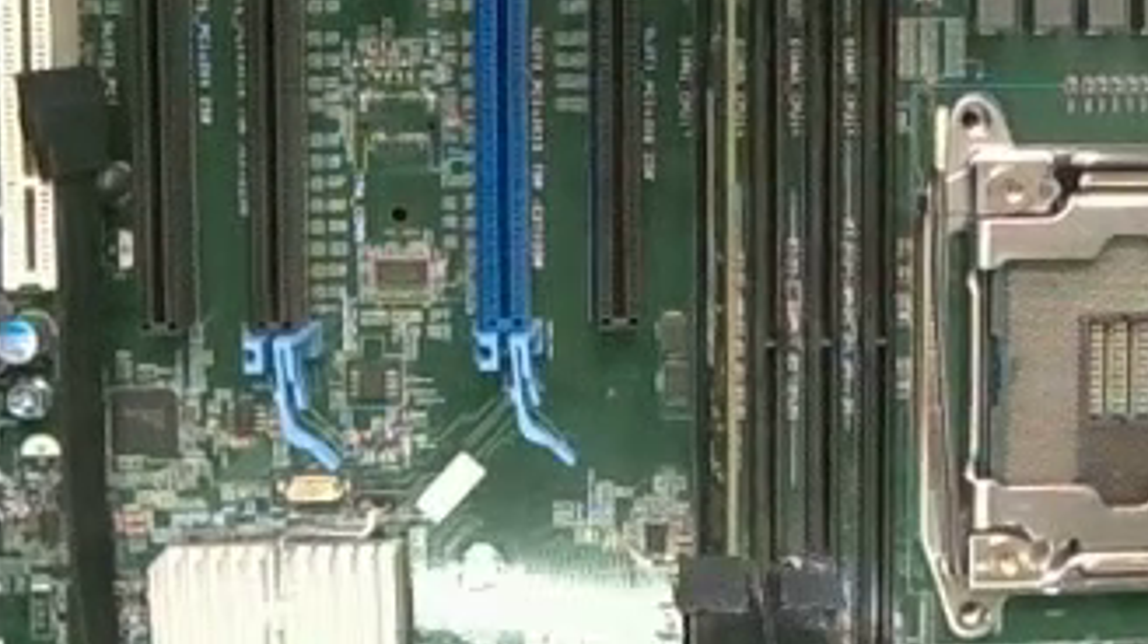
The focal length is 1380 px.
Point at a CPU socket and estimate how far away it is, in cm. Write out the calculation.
Position in the image: (1121, 299)
Endpoints: (1120, 148), (1120, 589)
Span in the image = 589 - 148 = 441 px
Real span ≈ 8.4 cm
Depth = focal length × real span / span in the image = 1380 × 8.4 / 441 = 26.3 cm
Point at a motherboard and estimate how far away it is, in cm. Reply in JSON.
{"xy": [740, 71], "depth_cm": 25.5}
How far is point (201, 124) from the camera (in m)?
0.252
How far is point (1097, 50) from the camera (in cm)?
26.0
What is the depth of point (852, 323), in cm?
25.8
